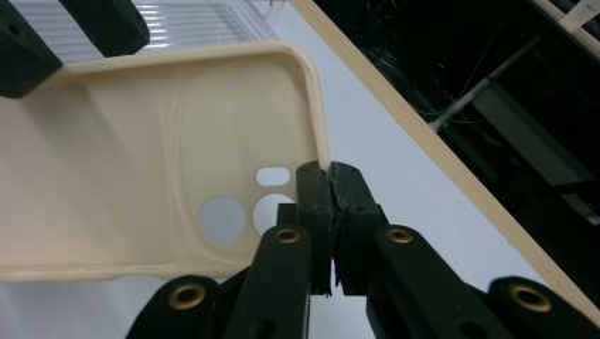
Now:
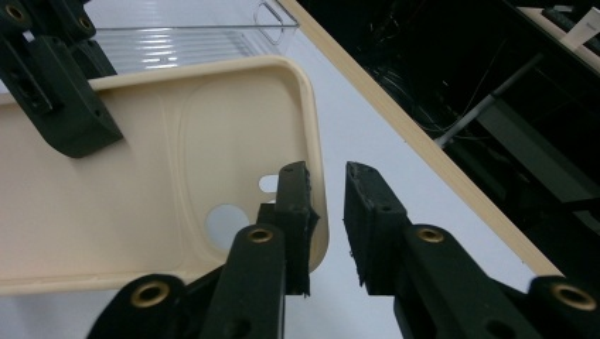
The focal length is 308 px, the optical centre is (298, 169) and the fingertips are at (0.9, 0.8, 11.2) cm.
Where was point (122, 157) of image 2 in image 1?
[67, 135]
